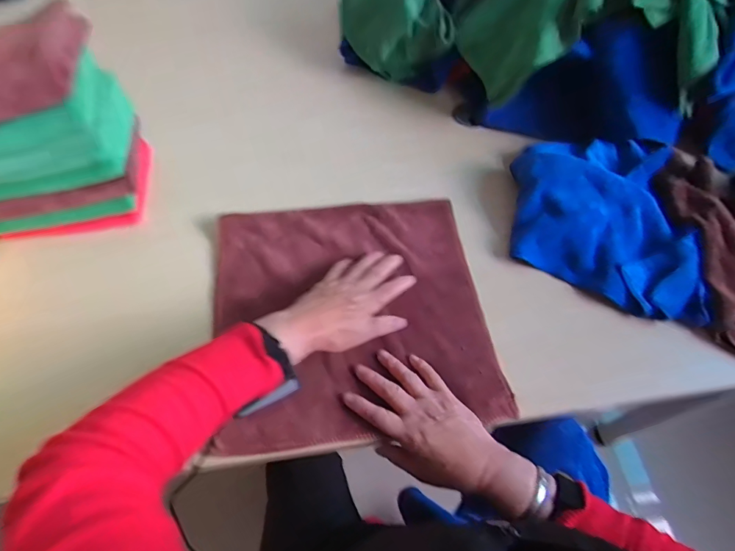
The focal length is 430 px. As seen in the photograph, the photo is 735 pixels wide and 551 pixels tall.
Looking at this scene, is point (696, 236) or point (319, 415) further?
point (696, 236)

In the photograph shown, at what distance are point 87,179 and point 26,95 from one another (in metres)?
0.102

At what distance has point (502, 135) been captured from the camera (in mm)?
705

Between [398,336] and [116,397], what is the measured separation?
297 millimetres

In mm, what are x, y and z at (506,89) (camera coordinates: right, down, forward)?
(221, -296, 686)

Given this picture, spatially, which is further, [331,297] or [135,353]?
[135,353]

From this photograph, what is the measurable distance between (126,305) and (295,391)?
1.162ft

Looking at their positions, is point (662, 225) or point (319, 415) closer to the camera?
point (319, 415)

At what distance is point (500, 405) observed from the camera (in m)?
0.473

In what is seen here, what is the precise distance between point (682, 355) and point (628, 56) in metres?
0.430

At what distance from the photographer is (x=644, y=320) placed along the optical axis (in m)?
0.561

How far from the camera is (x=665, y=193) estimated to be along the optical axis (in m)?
0.625

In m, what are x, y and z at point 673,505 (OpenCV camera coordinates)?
(0.504, 0.378, 0.707)

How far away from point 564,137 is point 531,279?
1.054 ft

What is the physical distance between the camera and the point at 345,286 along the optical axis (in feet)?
1.616

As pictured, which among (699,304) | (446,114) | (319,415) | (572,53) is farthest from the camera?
(446,114)

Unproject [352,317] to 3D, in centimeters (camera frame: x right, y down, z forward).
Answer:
(-1.6, 4.6, 46.4)

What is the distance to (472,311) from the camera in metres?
0.537

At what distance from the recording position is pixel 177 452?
31.6 centimetres

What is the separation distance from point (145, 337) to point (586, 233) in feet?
2.166

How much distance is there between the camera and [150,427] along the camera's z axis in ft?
0.987

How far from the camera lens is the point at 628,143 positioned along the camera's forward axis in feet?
2.163

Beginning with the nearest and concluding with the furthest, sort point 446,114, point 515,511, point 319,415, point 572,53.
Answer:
point 515,511, point 319,415, point 572,53, point 446,114
